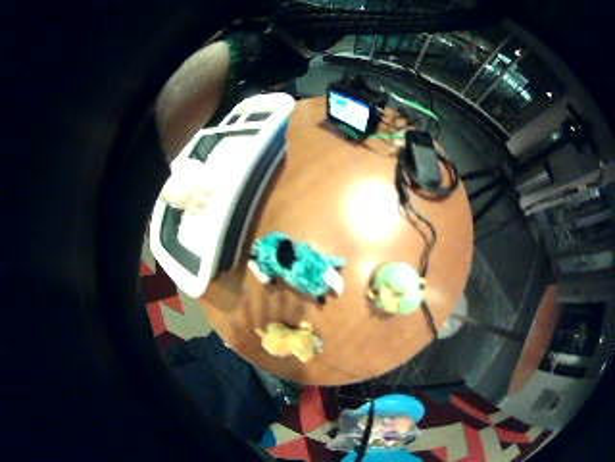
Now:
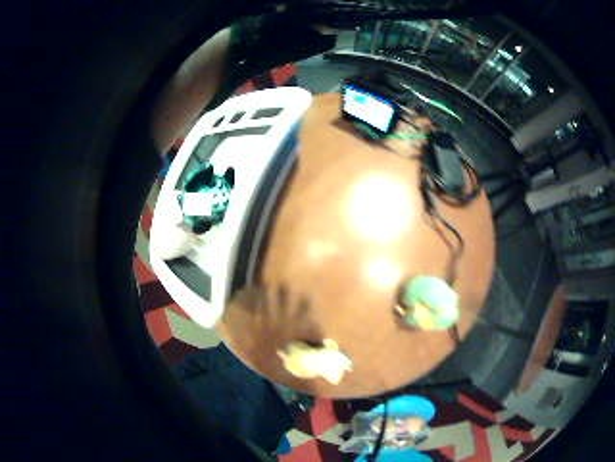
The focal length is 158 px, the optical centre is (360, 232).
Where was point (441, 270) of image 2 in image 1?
[413, 259]
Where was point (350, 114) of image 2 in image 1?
[333, 116]
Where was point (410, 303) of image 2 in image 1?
[377, 286]
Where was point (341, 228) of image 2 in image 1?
[319, 218]
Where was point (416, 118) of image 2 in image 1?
[393, 119]
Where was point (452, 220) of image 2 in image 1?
[426, 213]
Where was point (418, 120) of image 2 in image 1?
[395, 121]
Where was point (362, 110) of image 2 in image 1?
[343, 113]
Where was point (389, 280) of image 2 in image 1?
[363, 267]
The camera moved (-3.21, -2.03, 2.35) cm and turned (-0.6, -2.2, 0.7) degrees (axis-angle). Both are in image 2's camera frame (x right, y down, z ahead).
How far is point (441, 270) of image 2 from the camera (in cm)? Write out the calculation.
In image 1: (413, 259)
Lens distortion: too large to triangulate
Depth by eye ≈ 25.5 cm
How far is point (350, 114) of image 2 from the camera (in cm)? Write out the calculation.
In image 1: (333, 116)
Lens distortion: too large to triangulate
Depth by eye ≈ 27.5 cm
